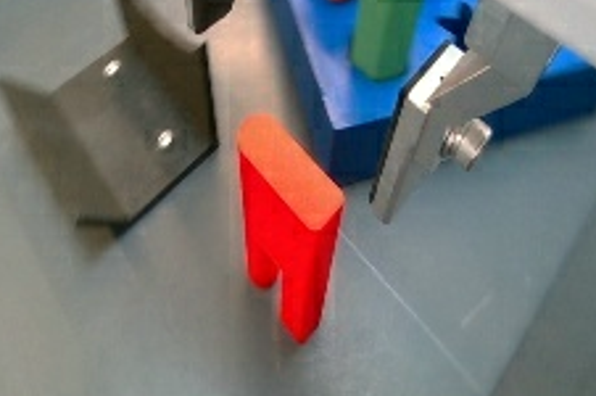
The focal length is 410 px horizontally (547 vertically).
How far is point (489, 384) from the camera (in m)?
0.233
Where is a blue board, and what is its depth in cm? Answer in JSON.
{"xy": [346, 112], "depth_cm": 25.7}
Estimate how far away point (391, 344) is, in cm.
24.3
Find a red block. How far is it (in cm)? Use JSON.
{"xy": [291, 207], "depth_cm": 16.7}
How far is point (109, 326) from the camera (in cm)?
25.0
